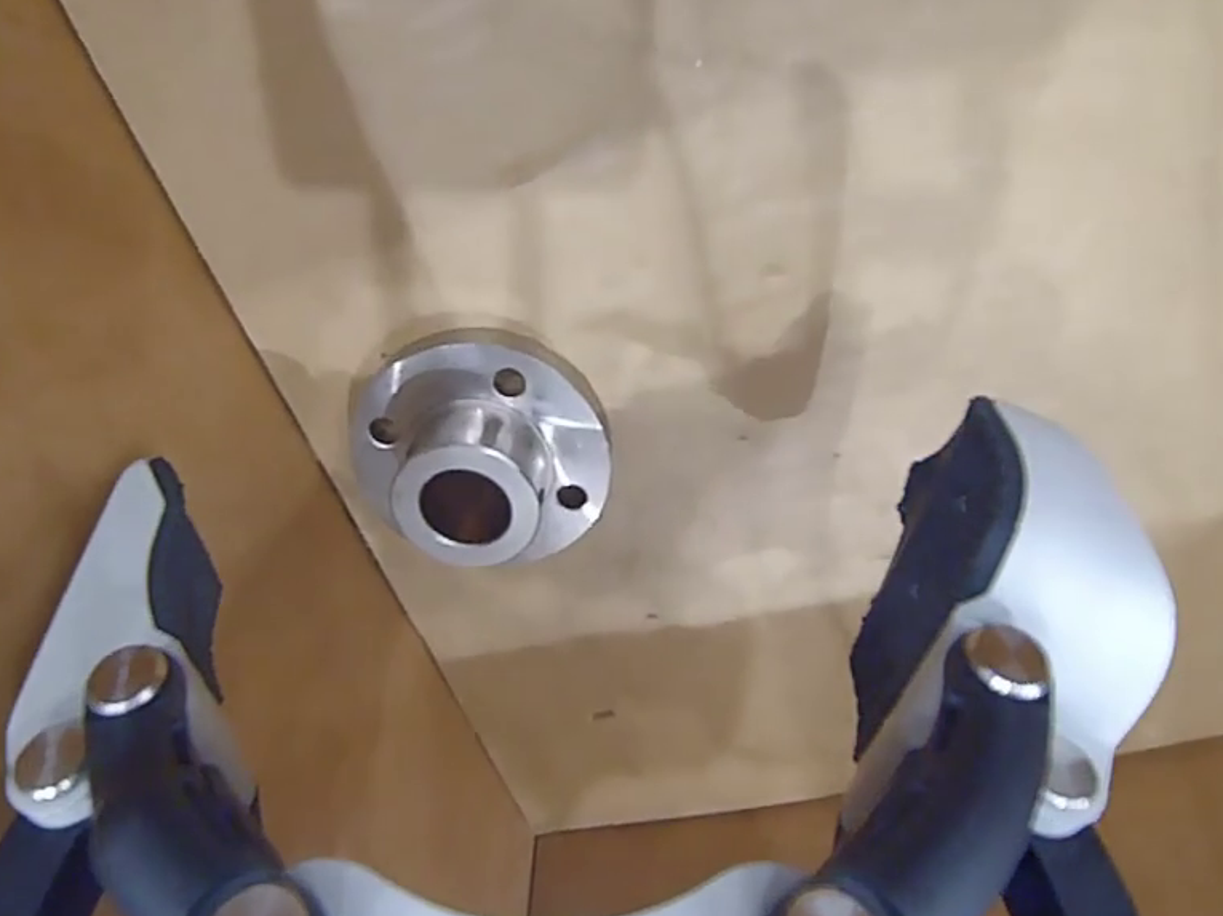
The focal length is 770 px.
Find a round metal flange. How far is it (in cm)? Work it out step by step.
Pixel: (478, 435)
Edges: (352, 448), (609, 448)
Size in pixels = 609 - 352 = 257 px
True size ~ 5.4 cm
Depth = focal length * true size / size in pixels = 770 * 5.4 / 257 = 16.2 cm
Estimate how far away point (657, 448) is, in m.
0.162
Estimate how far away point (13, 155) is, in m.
0.117
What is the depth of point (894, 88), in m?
0.123
